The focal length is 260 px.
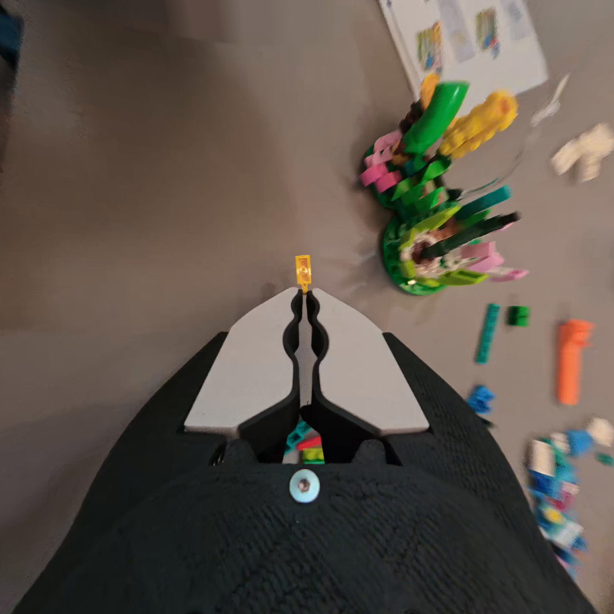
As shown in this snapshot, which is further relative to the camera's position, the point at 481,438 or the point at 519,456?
the point at 519,456

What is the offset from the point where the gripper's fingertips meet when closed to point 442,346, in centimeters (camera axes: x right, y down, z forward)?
(10.3, 3.8, 5.2)

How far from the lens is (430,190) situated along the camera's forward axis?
0.518 feet

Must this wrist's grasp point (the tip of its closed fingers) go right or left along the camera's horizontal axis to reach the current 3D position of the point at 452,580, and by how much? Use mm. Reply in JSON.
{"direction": "right", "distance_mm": 23}

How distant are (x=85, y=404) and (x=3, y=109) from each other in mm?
155

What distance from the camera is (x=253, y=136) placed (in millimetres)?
158

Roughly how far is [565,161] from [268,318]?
0.286 meters

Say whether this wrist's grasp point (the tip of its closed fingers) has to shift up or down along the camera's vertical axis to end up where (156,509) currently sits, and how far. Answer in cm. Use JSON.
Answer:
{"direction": "down", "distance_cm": 4.5}

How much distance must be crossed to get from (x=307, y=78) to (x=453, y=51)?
0.386ft

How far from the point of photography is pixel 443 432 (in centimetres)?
6.3

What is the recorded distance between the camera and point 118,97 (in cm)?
14.0

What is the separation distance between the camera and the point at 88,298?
139 mm

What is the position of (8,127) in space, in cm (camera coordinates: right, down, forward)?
(-15.0, -9.0, 12.9)

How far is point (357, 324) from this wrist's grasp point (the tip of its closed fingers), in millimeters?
52

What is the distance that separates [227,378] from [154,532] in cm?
3.7

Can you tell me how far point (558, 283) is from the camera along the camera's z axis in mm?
223

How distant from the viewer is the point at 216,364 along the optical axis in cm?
8.2

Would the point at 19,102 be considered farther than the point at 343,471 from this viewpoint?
Yes

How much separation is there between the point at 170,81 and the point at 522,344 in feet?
1.020

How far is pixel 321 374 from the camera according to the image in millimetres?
79

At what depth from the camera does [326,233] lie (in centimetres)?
17.1

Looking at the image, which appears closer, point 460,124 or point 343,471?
point 343,471

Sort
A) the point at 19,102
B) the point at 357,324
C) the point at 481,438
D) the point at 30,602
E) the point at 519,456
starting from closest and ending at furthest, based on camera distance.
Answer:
the point at 30,602, the point at 481,438, the point at 357,324, the point at 19,102, the point at 519,456

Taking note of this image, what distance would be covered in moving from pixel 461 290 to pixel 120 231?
231 mm

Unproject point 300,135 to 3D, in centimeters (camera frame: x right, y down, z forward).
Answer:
(-0.4, -11.0, 16.5)

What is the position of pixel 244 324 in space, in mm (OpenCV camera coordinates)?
(-24, 7, 99)

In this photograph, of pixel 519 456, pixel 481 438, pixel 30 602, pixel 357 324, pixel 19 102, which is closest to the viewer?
pixel 30 602
